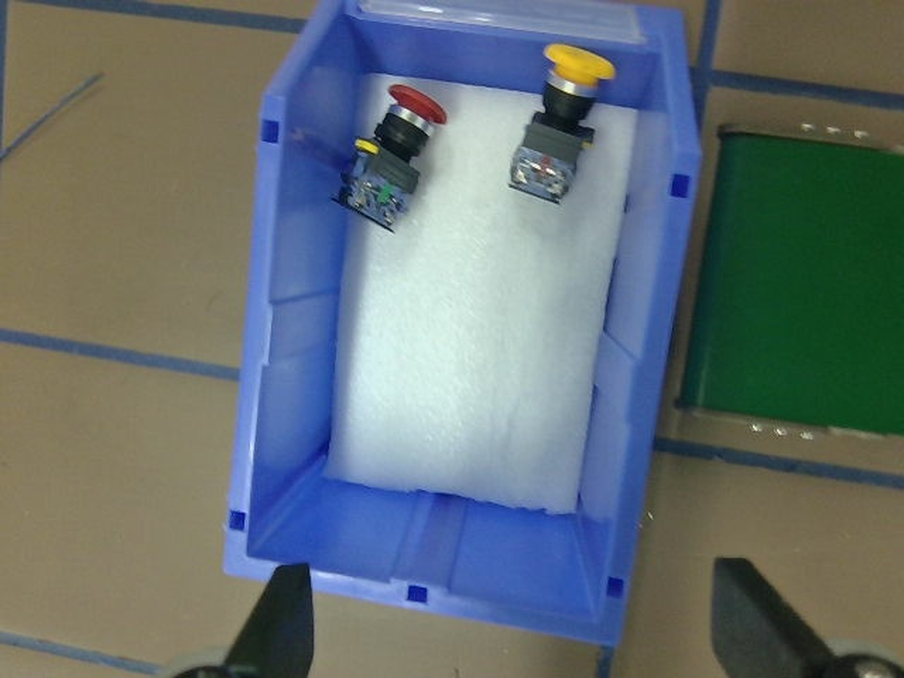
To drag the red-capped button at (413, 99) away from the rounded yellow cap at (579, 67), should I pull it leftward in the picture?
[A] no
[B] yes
[B]
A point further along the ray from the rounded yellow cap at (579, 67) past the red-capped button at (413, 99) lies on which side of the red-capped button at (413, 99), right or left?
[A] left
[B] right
[A]
